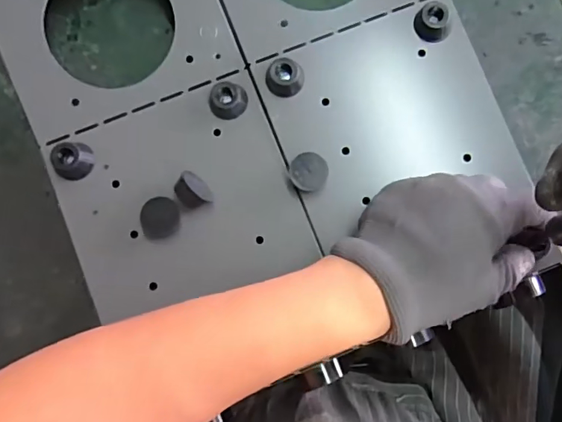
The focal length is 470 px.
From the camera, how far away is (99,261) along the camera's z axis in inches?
12.83

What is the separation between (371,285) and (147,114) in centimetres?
20.1

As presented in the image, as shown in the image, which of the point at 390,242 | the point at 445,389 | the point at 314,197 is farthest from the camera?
the point at 445,389

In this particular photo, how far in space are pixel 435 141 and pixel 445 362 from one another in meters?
0.232

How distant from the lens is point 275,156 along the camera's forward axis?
1.066ft

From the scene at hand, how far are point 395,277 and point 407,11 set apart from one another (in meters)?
0.200

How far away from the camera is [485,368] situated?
1.412 feet

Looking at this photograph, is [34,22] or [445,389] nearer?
[34,22]

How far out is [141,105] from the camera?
1.131ft

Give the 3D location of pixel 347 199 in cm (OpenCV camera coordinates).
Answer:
(4.7, -0.7, 31.5)

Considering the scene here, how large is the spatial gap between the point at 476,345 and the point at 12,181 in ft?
1.382

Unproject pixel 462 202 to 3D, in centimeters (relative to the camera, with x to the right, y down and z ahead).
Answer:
(9.7, -0.4, 24.0)

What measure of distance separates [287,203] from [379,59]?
11.9 centimetres

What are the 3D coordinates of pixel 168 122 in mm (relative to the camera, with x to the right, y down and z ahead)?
(-73, -60, 340)

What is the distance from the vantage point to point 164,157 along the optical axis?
33.7cm

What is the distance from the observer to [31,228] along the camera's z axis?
1.165ft

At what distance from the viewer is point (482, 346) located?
44.4 cm

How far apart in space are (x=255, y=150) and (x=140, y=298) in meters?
0.123

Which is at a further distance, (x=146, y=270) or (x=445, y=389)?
(x=445, y=389)

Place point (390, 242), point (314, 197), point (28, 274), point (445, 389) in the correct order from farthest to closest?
point (445, 389) → point (28, 274) → point (314, 197) → point (390, 242)

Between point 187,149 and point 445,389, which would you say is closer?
point 187,149

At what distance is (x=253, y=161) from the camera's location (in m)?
0.327

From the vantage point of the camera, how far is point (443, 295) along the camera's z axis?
0.238 meters
